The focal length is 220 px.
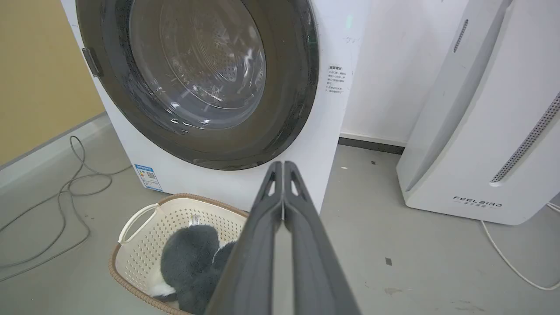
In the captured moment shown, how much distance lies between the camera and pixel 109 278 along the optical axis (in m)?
0.545

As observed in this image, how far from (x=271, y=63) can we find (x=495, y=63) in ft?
1.555

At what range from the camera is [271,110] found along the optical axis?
1.382 feet

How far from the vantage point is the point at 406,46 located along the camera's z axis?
749 mm

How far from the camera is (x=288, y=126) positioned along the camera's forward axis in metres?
0.418

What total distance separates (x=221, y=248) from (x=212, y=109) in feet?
1.110

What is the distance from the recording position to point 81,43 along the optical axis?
18.04 inches

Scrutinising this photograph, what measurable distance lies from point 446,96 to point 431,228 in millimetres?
423

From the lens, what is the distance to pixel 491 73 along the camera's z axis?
0.441m

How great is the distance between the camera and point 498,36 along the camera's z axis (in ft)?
1.352

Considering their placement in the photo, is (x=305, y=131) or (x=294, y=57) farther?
(x=305, y=131)

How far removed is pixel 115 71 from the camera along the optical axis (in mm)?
459

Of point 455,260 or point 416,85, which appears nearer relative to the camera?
point 455,260

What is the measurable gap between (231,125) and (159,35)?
0.238m

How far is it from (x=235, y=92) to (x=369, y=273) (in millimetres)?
592

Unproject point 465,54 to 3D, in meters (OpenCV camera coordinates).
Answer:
(0.459, -0.249, 0.512)

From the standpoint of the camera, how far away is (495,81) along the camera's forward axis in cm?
44.7

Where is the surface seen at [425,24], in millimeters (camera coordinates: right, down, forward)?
(487, -437, 699)

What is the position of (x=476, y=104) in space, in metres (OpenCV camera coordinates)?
(0.459, -0.117, 0.485)

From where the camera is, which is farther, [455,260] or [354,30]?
[455,260]

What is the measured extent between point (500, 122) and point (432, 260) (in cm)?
41.3

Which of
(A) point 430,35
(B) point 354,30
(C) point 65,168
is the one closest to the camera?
(B) point 354,30

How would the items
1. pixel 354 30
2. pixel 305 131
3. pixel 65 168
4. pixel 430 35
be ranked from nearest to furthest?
pixel 354 30, pixel 305 131, pixel 430 35, pixel 65 168
